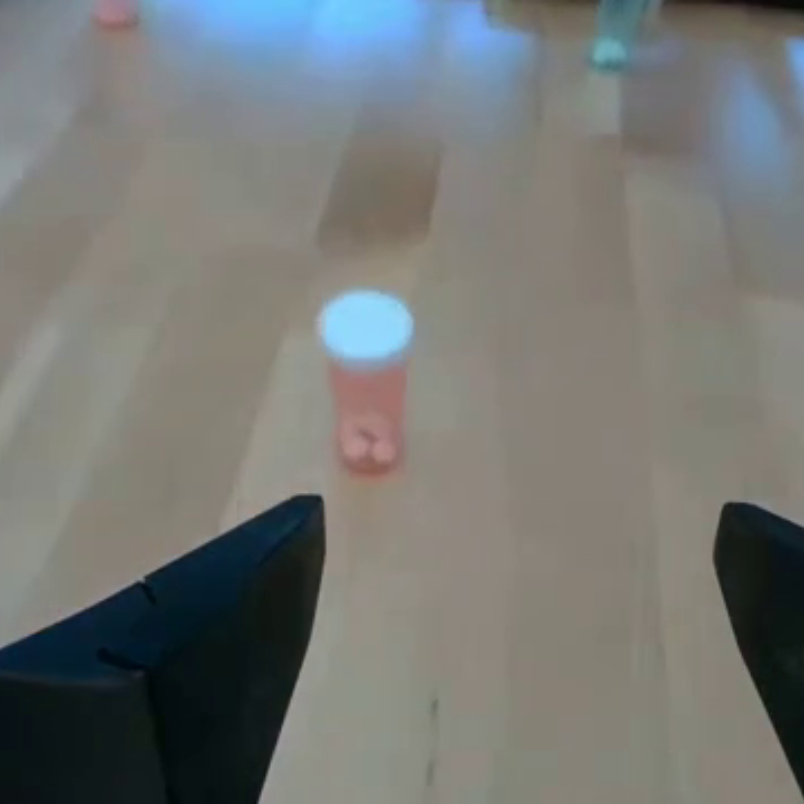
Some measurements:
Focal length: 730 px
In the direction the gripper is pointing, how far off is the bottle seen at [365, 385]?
Approximately 0.102 m

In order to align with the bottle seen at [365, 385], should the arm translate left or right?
Left

